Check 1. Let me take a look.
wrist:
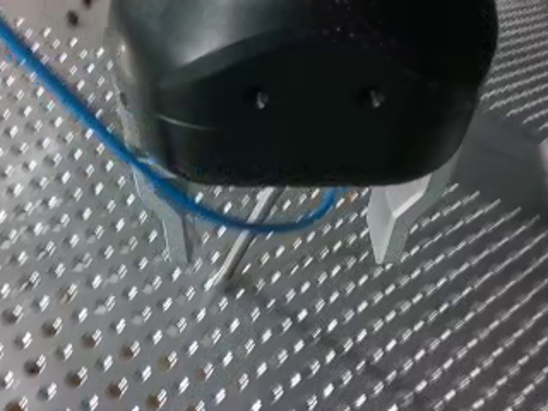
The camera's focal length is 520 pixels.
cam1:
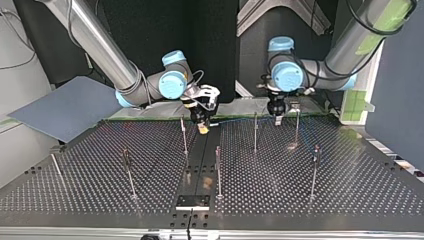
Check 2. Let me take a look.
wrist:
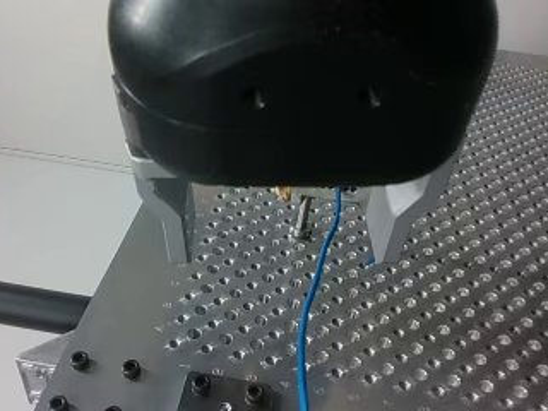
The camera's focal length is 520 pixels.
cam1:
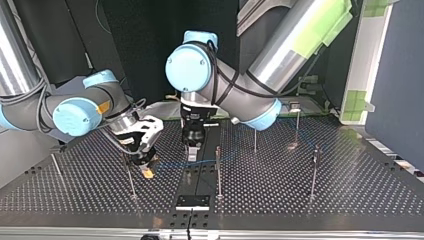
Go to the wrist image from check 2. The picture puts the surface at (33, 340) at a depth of 1163 mm.
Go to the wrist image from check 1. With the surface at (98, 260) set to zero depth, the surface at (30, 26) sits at 90 mm.
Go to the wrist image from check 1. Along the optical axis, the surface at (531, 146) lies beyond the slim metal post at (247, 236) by 246 mm.
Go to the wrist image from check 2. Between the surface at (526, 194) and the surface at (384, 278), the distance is 205 mm.
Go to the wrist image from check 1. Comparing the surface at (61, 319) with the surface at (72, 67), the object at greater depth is the surface at (72, 67).
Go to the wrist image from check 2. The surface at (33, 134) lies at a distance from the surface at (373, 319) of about 1523 mm.
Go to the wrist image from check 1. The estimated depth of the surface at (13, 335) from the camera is 244 mm.
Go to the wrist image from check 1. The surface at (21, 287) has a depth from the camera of 258 mm.
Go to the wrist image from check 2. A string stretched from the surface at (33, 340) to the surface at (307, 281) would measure 1007 mm.
